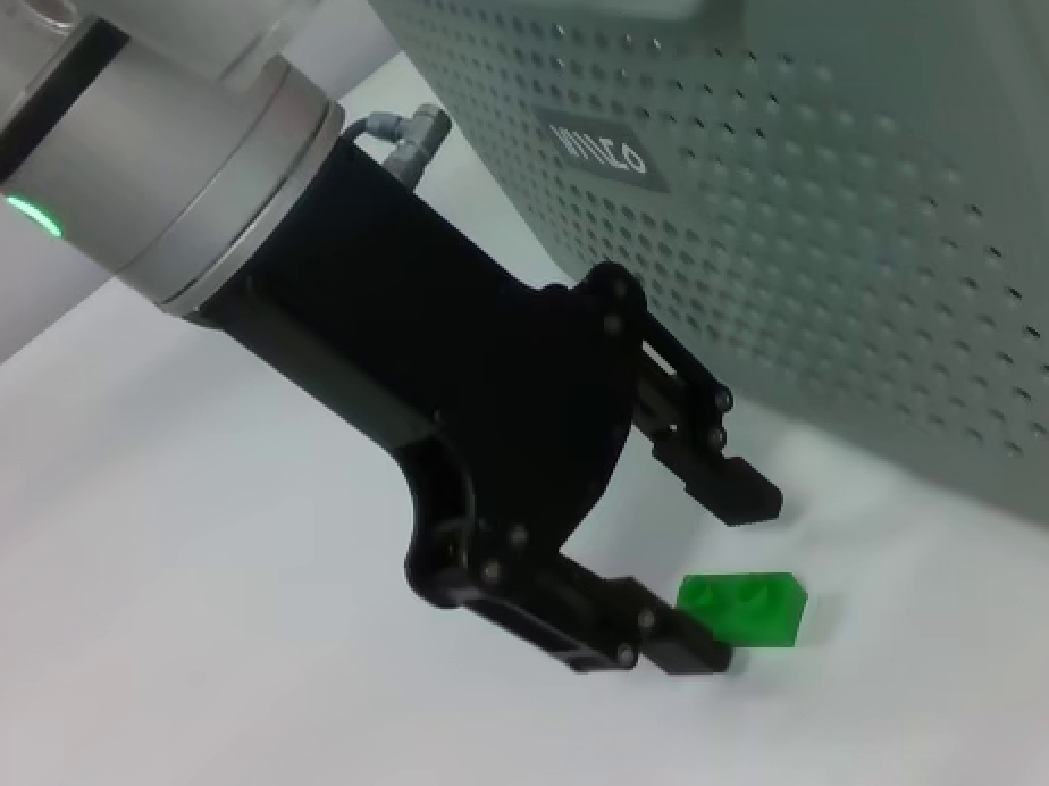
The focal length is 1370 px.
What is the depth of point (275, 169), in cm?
24.7
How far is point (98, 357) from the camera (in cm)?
68.5
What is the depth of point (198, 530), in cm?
51.4
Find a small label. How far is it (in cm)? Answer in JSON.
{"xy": [605, 148], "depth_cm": 34.5}
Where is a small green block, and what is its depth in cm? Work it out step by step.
Position in the image: (750, 612)
Edges: (742, 573), (742, 646)
Apparent size = 646 - 573 = 73 px
True size ≈ 1.7 cm
Depth = focal length × true size / apparent size = 1370 × 1.7 / 73 = 31.9 cm
